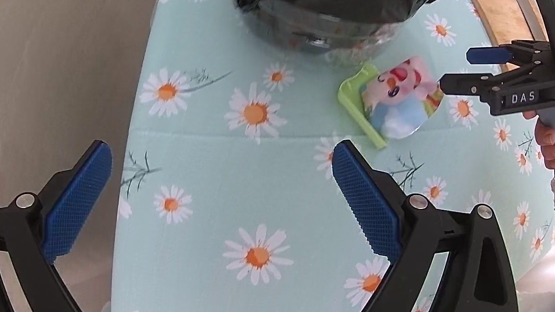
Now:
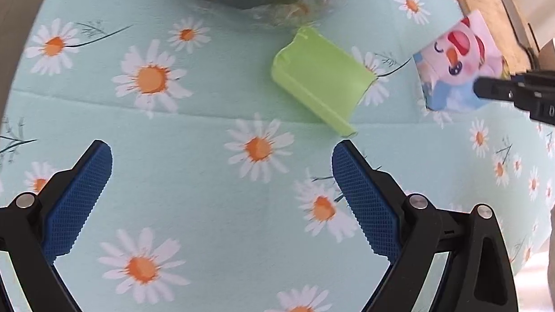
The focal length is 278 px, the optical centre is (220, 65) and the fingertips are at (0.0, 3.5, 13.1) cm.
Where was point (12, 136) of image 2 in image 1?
[138, 167]
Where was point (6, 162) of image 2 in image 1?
[134, 189]
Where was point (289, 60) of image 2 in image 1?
[352, 89]
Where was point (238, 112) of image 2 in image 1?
[321, 132]
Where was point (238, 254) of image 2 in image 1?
[327, 236]
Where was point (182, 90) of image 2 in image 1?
[280, 119]
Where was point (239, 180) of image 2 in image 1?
[325, 182]
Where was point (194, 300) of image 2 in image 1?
[295, 276]
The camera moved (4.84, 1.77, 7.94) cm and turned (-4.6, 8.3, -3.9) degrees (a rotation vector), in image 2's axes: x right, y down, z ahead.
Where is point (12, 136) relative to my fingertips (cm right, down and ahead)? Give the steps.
Match in image 1: (138, 167)
Lens distortion: too large to triangulate
Estimated depth ≈ 18.8 cm
Right of the camera ≈ -18.3 cm
Down from the camera ≈ 6.2 cm
From the fingertips = (right, down, depth) - fingertips = (-18.3, 6.2, 18.8) - (0.0, 3.5, 13.1) = (-18.3, 2.7, 5.7) cm
Would closing now pinch that exact spot? no
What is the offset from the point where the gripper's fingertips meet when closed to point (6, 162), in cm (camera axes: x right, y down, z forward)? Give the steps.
Match in image 1: (134, 189)
Lens distortion: too large to triangulate
Estimated depth ≈ 17.7 cm
Right of the camera ≈ -18.7 cm
Down from the camera ≈ 8.5 cm
From the fingertips = (right, down, depth) - fingertips = (-18.7, 8.5, 17.7) - (0.0, 3.5, 13.1) = (-18.7, 5.0, 4.6) cm
Would closing now pinch that exact spot? no
